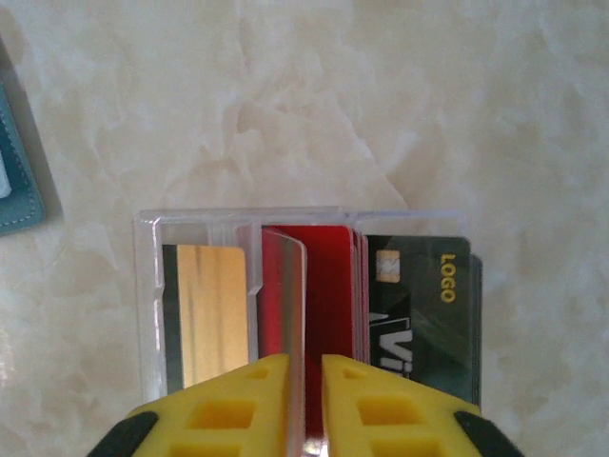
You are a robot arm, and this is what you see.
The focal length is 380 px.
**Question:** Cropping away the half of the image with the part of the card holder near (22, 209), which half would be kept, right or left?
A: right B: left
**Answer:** A: right

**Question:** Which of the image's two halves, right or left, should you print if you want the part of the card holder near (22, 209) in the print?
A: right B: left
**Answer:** B: left

